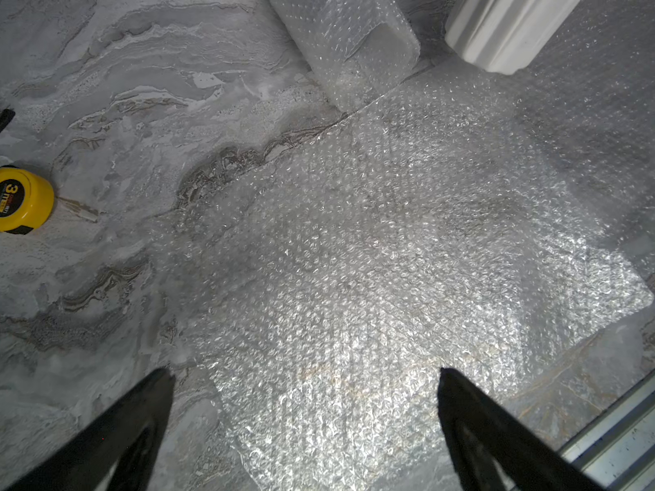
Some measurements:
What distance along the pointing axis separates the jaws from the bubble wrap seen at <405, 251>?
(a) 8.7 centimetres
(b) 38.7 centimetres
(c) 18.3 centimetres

c

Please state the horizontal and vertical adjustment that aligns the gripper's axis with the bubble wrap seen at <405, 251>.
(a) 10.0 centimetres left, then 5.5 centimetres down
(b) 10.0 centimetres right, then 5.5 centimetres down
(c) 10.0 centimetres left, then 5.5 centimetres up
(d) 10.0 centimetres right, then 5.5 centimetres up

b

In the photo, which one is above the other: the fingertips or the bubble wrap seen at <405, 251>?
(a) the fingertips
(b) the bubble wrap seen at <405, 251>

b

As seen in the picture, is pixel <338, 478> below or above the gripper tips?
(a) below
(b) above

a

